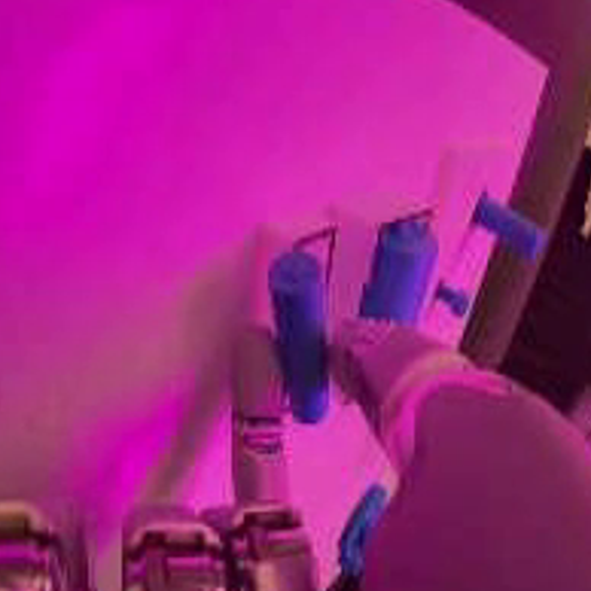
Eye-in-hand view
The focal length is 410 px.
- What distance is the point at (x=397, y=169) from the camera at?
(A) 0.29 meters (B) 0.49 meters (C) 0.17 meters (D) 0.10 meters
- (C)
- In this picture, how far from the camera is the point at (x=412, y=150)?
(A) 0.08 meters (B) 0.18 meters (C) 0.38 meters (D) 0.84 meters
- (B)
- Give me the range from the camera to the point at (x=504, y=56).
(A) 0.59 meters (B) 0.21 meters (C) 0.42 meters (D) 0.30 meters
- (B)
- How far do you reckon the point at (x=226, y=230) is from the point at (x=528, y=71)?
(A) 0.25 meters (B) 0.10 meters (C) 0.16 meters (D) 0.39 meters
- (A)
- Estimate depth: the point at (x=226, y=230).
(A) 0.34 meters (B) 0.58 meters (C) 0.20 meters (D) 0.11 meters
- (D)
